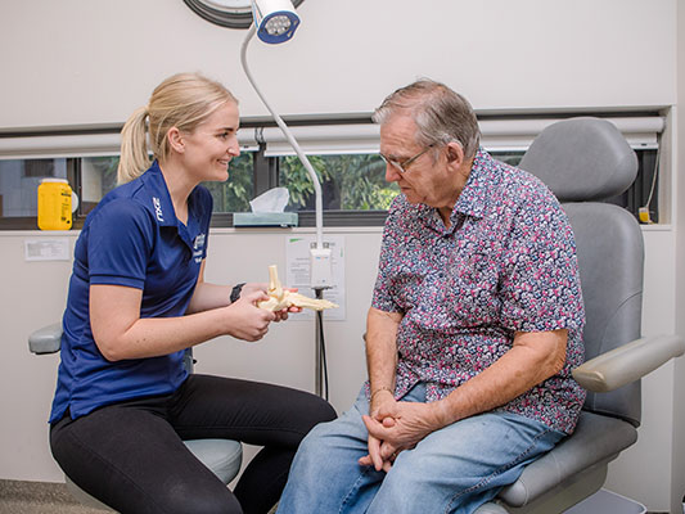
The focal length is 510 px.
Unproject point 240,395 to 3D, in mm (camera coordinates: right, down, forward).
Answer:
(-243, 331, 1231)

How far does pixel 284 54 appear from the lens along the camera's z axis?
175cm

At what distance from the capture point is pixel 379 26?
170 cm

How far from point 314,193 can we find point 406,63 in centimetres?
56

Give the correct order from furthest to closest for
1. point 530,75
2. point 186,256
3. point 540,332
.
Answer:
point 530,75, point 186,256, point 540,332

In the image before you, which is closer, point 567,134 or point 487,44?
point 567,134

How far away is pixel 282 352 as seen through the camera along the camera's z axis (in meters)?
1.80

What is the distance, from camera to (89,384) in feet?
3.45

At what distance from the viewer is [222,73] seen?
69.7 inches

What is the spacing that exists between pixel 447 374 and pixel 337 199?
101 cm

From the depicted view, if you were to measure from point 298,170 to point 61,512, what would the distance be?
1486 millimetres

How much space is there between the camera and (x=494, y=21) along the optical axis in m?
1.65

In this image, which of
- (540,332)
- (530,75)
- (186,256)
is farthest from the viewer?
(530,75)

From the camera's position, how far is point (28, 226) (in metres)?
2.06

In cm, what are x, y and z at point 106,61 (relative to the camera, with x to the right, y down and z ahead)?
(-85, -70, 184)

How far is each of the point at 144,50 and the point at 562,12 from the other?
141 cm

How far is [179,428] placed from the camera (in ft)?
3.80

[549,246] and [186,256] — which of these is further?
[186,256]

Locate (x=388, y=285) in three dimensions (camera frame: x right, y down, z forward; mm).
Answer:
(107, 67, 1190)

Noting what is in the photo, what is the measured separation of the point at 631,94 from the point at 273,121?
1.17 meters

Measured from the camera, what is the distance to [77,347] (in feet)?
3.60

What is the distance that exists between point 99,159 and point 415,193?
1506mm

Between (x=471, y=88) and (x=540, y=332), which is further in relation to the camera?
(x=471, y=88)
